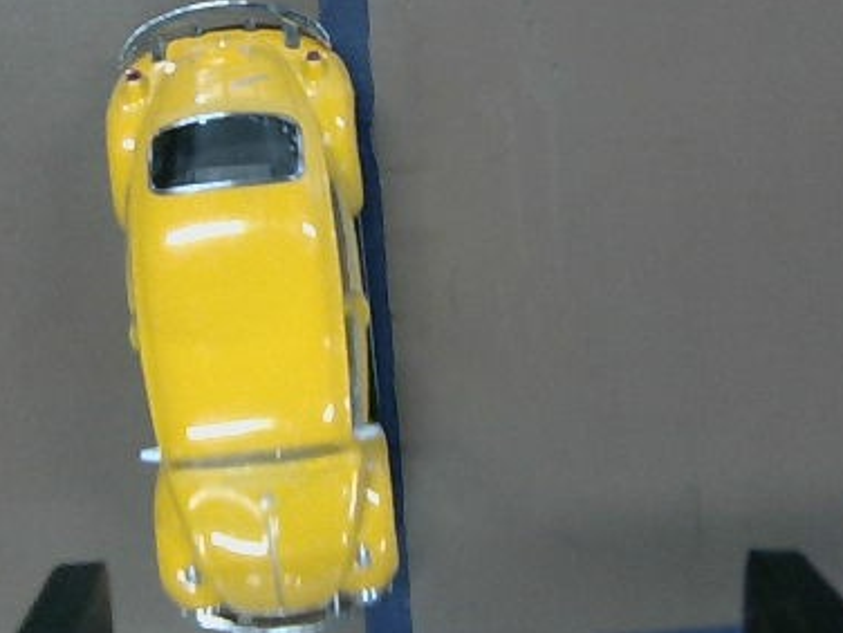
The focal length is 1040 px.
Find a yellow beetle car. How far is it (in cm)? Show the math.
Position in the image: (236, 182)
Edge pixels: (132, 330), (366, 307)
Size in pixels = √((366 − 132)² + (330 − 307)²) = 235 px
Actual size ≈ 4.2 cm
Depth = focal length × actual size / size in pixels = 1040 × 4.2 / 235 = 18.6 cm
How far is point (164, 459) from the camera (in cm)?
18.1
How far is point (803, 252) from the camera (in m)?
0.219
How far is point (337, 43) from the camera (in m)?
0.212
